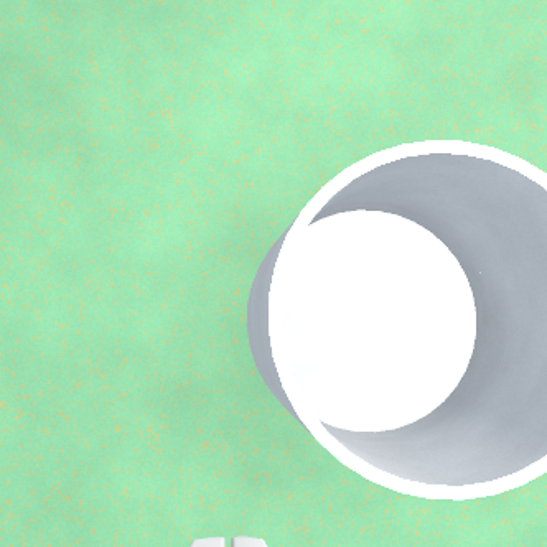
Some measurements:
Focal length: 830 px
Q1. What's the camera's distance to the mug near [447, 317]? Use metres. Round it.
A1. 0.29 m

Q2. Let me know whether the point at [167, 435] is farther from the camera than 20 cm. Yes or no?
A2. yes

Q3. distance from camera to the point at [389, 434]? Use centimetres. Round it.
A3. 27 cm

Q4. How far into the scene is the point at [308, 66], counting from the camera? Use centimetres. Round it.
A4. 29 cm

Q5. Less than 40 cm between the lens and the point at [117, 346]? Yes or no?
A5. yes

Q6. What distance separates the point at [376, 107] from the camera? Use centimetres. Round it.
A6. 29 cm

